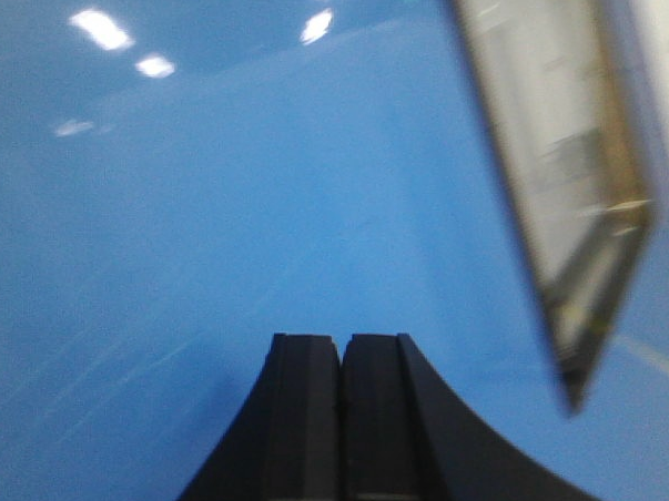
From the lens, point column 394, row 323 is about 25.5 cm away.
The photo places point column 164, row 130 at a depth of 20.0 cm.
The camera sees point column 243, row 469 at a depth of 7.2 cm.
The photo places point column 290, row 347 at a depth of 10.3 cm.
Of point column 60, row 438 and point column 482, row 481, the camera is closer to point column 482, row 481.
The camera is separated from point column 304, row 361 by 9.7 cm.
